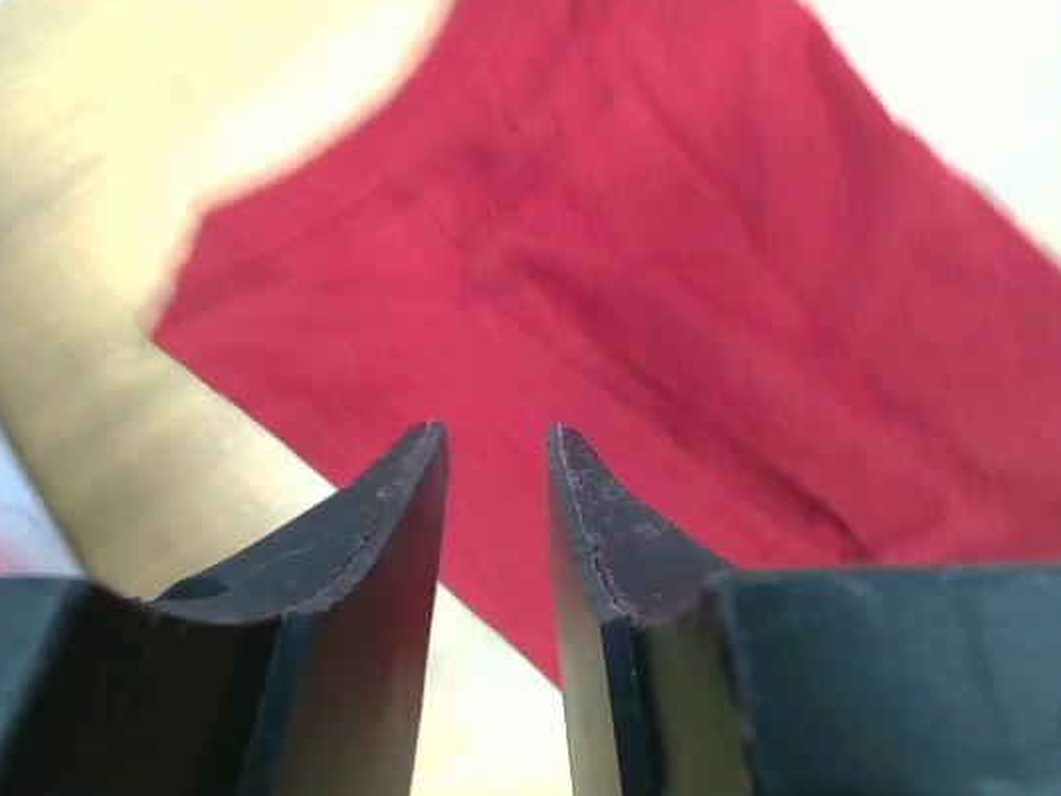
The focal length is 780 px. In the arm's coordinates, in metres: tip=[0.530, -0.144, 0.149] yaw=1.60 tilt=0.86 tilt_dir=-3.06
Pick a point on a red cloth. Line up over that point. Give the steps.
Red cloth: at (634, 218)
Where the gripper would land: (529, 387)
Offset right in the picture ~ 0.038 m
Offset up in the picture ~ 0.059 m
Picture right, in the arm's axes = (cos(yaw), sin(yaw)) = (cos(1.60), sin(1.60)) = (-0.029, 1.000)
Picture up, in the arm's axes = (-sin(yaw), cos(yaw)) = (-1.000, -0.029)
Move = offset right * picture right + offset up * picture up = 0.038 * (-0.029, 1.000) + 0.059 * (-1.000, -0.029) = (-0.060, 0.036) m
Goal = tip + move = (0.530, -0.144) + (-0.060, 0.036) = (0.470, -0.108) m
Length of the move = sqrt((-0.060)**2 + 0.036**2) = 0.070 m
Already lined up (within 0.02 m)? 0.070 >= 0.02, so no
